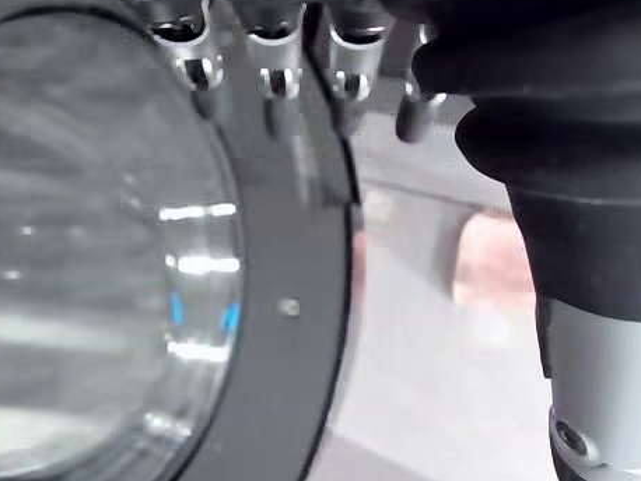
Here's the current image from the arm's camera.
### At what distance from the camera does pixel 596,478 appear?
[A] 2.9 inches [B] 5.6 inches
[A] 2.9 inches

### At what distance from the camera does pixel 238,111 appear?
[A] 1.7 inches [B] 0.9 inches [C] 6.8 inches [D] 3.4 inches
[C] 6.8 inches

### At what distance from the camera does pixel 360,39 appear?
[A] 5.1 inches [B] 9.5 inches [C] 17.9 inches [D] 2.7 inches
[A] 5.1 inches

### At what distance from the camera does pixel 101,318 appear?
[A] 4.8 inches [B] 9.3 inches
[B] 9.3 inches

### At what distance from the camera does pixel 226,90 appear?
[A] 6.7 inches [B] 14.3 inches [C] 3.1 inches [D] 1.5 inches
[A] 6.7 inches

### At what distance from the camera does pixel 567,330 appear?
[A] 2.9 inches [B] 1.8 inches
[A] 2.9 inches

